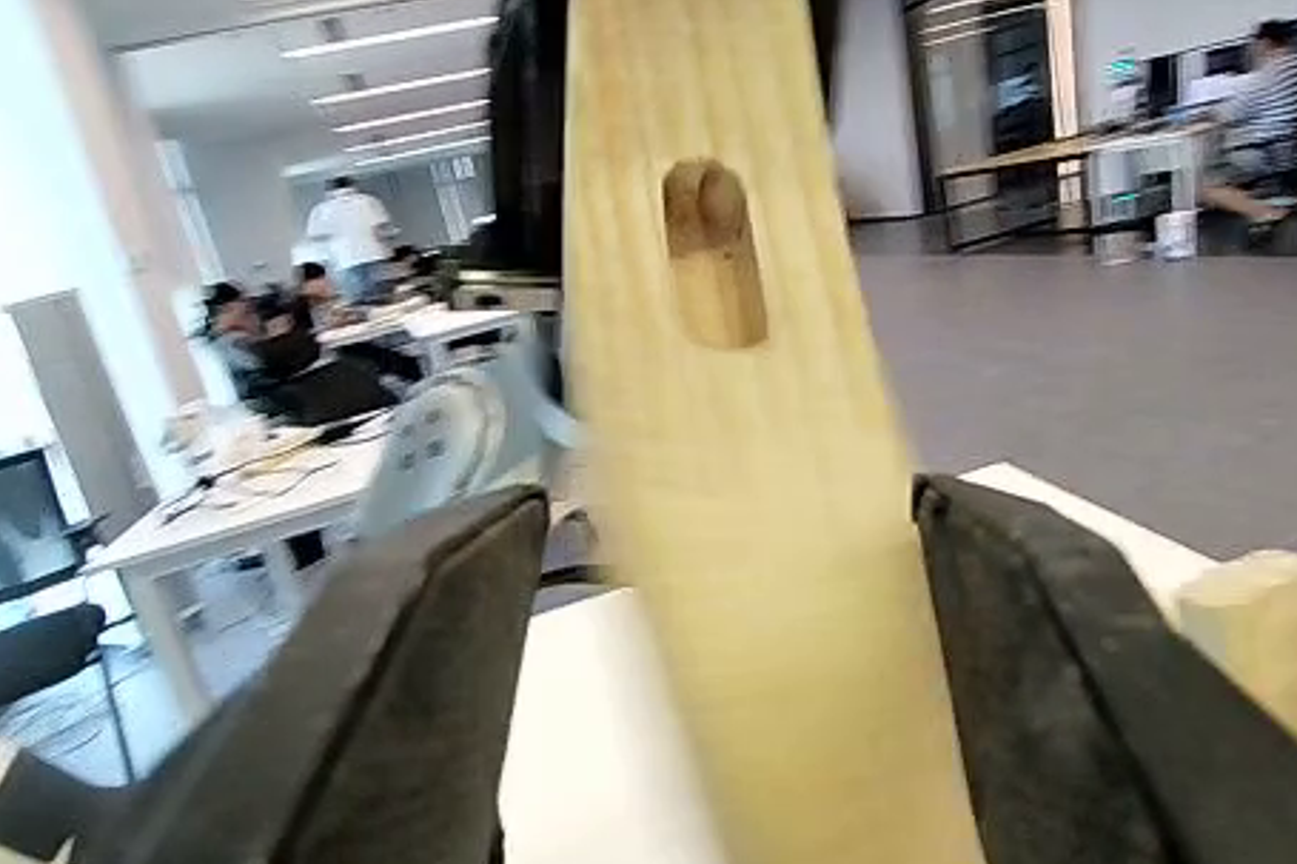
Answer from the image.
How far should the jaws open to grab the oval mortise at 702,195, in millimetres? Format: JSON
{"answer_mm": 12}
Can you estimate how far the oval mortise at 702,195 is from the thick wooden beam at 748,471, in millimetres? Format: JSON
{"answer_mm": 43}
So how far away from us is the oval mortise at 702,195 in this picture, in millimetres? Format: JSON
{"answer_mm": 124}
